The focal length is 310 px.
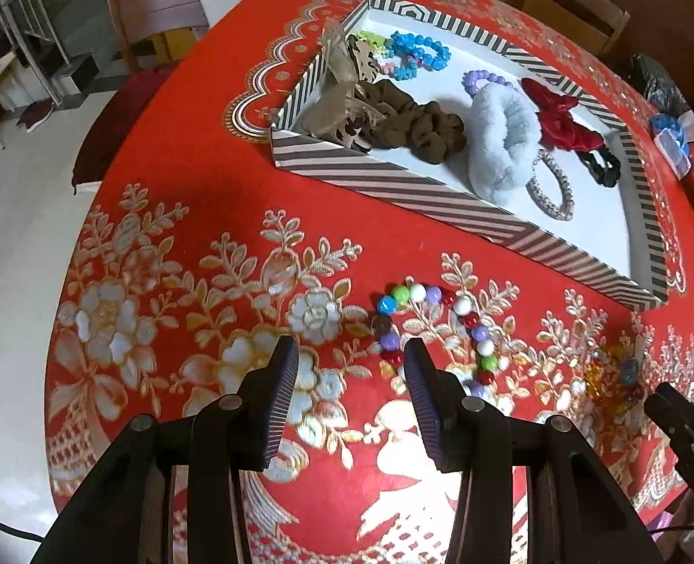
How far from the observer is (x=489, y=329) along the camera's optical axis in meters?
0.164

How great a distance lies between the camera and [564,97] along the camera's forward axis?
21.4 cm

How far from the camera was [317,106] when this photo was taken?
14.5 cm

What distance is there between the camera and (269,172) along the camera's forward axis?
171mm

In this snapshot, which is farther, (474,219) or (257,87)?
(257,87)

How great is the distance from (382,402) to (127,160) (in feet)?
0.739

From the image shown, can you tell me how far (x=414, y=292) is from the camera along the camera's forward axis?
6.13 inches

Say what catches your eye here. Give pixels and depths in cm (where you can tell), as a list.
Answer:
- striped tray (403, 187): 15.2 cm
- multicoloured bead bracelet (432, 331)
- white floor (0, 226)

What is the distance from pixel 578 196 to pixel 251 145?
0.863 feet

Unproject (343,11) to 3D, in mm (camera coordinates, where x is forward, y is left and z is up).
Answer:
(236, 5, 292)

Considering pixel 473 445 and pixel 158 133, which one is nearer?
pixel 473 445

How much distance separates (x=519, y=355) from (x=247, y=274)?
16.4cm

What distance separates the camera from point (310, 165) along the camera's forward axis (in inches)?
6.24

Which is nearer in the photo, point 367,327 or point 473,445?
point 473,445

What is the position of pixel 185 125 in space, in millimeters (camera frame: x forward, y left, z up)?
(174, 115, 110)

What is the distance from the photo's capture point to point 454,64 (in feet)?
0.734

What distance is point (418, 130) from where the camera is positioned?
166 millimetres

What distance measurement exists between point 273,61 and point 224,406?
250 millimetres
